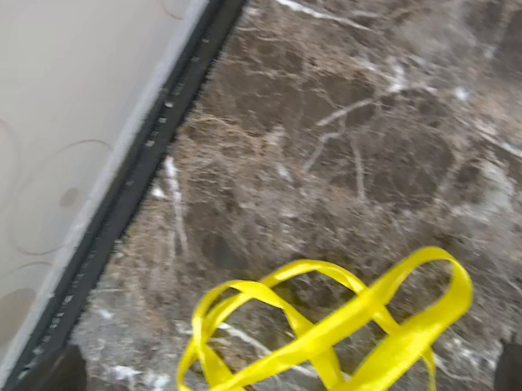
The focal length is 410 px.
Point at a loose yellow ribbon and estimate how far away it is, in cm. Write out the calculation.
Location: (316, 342)
Edge pixels: (191, 321), (436, 387)
Size in the image = √((436 - 191)² + (387 - 321)²) = 254 px
Actual size ≈ 16.8 cm
Depth = focal length · actual size / size in the image = 410 · 16.8 / 254 = 27.1 cm
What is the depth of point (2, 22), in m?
0.24
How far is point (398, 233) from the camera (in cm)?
27.7
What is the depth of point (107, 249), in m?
0.33
